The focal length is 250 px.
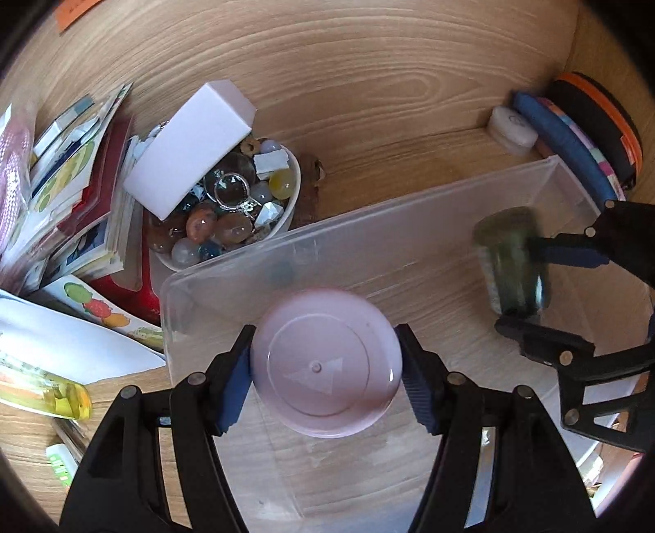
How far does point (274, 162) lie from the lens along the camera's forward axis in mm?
141

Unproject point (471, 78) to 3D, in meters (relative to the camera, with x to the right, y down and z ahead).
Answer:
(0.146, -0.190, 0.170)

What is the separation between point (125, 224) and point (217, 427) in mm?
105

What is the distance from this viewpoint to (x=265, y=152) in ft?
0.47

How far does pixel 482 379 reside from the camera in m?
0.13

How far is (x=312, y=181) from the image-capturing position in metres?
0.19

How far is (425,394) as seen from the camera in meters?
0.07

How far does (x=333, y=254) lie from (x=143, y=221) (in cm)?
12.2

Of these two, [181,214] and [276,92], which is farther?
[276,92]

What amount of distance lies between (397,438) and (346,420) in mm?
74

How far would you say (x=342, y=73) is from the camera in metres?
0.15

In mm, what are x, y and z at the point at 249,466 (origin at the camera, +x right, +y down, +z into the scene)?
(-51, 130, 119)

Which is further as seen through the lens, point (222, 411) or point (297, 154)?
point (297, 154)

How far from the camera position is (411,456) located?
0.378 feet

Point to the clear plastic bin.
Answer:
(409,213)

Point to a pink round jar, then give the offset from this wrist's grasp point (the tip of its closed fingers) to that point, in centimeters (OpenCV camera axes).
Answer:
(326,365), offset (0.0, 0.1, -4.5)

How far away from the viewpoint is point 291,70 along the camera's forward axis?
0.14 metres

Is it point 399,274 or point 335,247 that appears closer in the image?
point 335,247

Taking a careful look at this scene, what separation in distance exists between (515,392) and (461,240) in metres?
0.12
